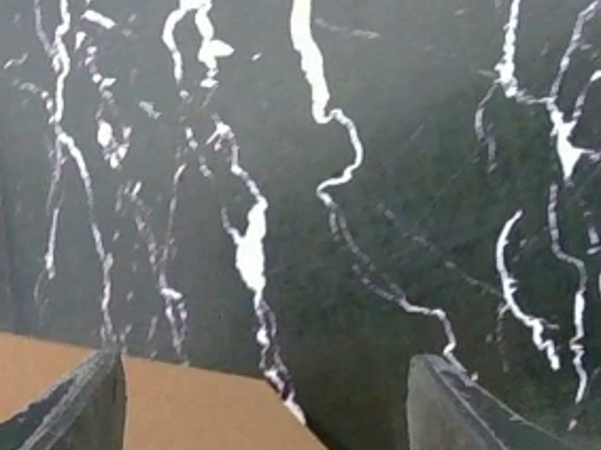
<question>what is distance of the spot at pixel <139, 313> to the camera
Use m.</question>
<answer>0.289 m</answer>
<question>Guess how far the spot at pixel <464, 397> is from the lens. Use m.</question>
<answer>0.117 m</answer>
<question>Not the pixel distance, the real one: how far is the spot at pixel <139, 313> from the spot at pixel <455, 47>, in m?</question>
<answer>0.140 m</answer>
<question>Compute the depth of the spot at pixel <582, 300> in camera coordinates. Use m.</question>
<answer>0.202 m</answer>
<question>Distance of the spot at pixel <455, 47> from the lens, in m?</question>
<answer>0.228 m</answer>
